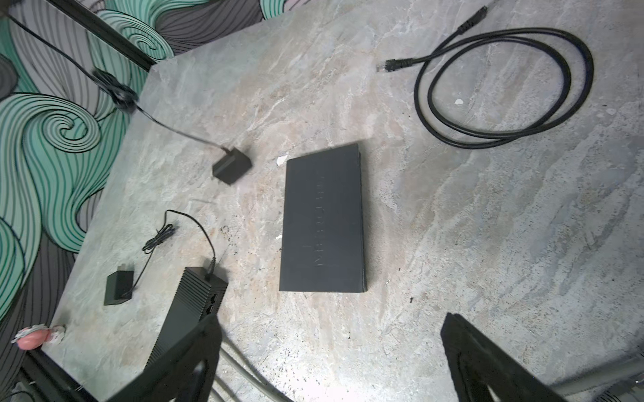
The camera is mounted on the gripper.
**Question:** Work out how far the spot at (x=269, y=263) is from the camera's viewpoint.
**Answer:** 31.1cm.

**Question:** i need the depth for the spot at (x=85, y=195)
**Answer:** 59.3cm.

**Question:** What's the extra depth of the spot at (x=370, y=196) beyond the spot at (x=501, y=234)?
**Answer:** 6.6cm.

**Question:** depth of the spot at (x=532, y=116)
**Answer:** 22.8cm.

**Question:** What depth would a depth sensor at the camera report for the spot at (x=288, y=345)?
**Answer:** 26.8cm.

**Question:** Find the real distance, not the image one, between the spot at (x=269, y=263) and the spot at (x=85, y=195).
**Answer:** 63.5cm.

